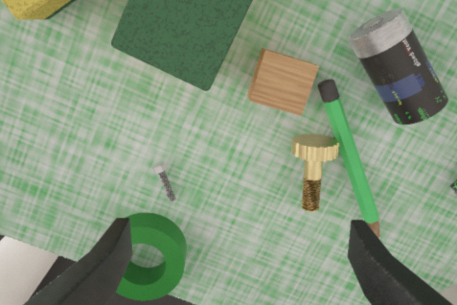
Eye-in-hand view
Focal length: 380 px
To line the gripper up with the sponge seen at (192, 2) in its own frame, it must move 2.8 inches up.
The end effector points straight at the block seen at (282, 82) after shifting 1.0 inches right and 1.1 inches up.
The horizontal and vertical correction to target the battery seen at (399, 67) is 3.5 inches right and 1.5 inches up.
The remaining forward travel before the fingers are even with the bolt seen at (314, 155) is 4.3 inches.
Laterally, the roll of tape seen at (157, 275) lies away from the gripper tips by 2.2 inches left.
Aligning the TCP with the bolt seen at (164, 180) requires a shift to the left.
The left/right gap between the gripper fingers and the bolt seen at (314, 155) measures 1.8 inches right.
The lateral shift required before the jaws line up with the pencil seen at (350, 152) is 2.8 inches right.
